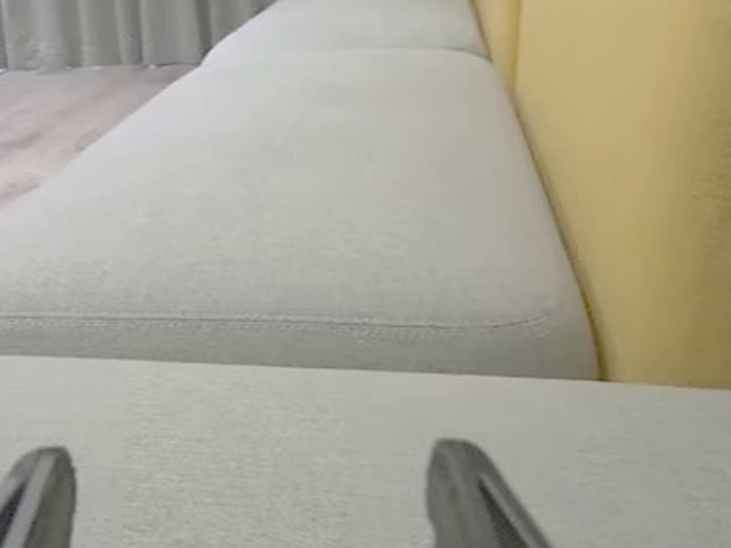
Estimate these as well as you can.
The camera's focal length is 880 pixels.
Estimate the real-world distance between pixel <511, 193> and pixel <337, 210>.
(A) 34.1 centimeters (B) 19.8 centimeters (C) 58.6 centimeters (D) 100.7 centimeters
B
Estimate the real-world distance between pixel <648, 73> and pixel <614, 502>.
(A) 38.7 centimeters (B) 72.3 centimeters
A
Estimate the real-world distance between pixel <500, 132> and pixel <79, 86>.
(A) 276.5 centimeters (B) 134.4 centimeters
A
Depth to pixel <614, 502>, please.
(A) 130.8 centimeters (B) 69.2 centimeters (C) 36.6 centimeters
C
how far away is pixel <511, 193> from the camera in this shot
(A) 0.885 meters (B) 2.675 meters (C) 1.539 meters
A
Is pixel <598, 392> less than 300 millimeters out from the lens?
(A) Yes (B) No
B
